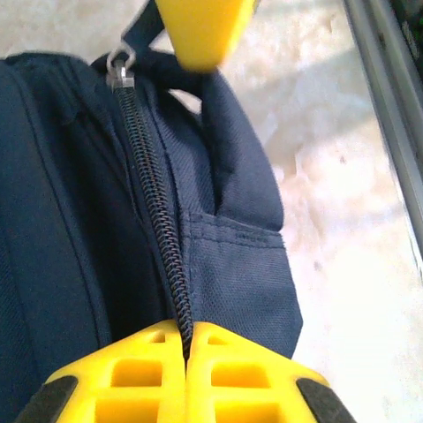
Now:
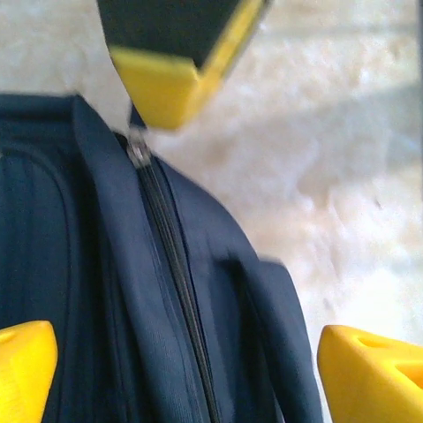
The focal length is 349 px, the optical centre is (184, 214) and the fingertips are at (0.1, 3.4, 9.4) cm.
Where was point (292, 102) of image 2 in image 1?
[242, 80]
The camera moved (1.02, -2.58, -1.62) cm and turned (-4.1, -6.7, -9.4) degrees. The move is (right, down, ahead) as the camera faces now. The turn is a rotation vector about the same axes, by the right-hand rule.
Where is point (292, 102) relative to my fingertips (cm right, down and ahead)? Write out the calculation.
Match in image 1: (242, 80)
Lens distortion: small
Without the rotation = (242, 80) rotated by (4.1, 6.7, 9.4) degrees = (312, 61)
Disparity in y = 61 − 102 = -41 px
Pixels from centre = 61 − 214 = -153 px
Depth = (focal length × move down − pixels from centre × move ahead) ÷ disparity = (349 × (-2.58) − (-153) × (-1.62)) ÷ (-41) = (-900.42 − 247.86) ÷ (-41) = -1148.28 ÷ (-41) = 28.0 cm
Right of the camera ≈ 8.8 cm
Down from the camera ≈ -9.1 cm
Offset = (right, down, depth) − fingertips = (8.8, -9.1, 28.0) − (0.1, 3.4, 9.4) = (8.7, -12.5, 18.6) cm
Would closing now pinch that exact spot? no
